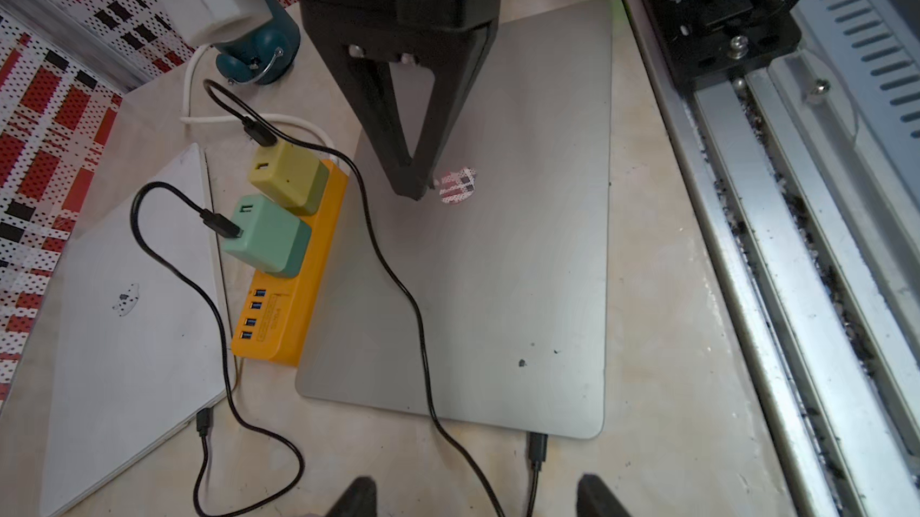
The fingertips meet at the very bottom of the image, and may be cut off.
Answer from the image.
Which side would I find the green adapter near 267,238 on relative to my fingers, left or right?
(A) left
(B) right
A
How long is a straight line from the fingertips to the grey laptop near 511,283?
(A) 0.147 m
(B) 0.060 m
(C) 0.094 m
A
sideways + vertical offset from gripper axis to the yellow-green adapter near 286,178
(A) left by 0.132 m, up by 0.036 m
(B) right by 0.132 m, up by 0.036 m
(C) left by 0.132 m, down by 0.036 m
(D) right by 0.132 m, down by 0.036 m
A
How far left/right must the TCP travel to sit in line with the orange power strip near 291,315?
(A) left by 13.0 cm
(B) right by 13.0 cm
A
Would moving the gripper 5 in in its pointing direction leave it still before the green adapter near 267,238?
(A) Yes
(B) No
A
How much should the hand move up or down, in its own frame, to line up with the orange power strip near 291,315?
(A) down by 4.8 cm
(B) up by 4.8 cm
A
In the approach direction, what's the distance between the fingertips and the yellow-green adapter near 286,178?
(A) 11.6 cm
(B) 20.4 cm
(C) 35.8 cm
B
